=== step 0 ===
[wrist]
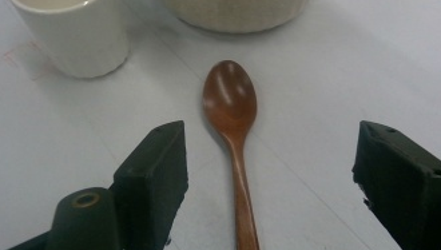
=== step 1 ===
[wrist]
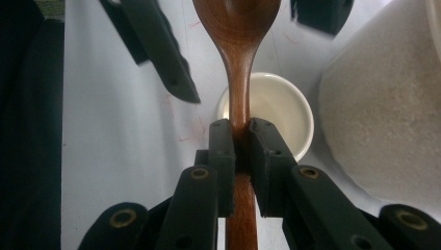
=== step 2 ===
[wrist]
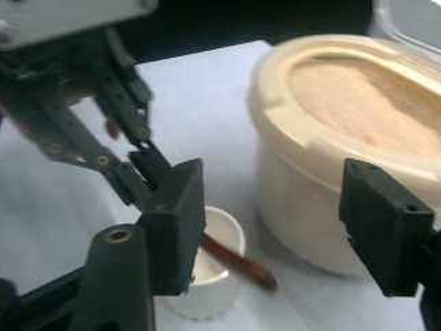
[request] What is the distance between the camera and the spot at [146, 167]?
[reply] Roughly 18.0 cm from the viewpoint.
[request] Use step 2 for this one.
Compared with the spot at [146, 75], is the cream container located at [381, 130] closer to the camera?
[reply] yep
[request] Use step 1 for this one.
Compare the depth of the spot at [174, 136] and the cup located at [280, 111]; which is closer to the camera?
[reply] The cup located at [280, 111].
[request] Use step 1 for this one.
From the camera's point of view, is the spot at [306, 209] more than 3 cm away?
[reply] yep
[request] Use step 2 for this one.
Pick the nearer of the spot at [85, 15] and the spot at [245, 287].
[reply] The spot at [85, 15] is nearer the lens.
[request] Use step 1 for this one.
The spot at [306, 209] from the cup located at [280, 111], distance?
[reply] About 11.3 cm apart.
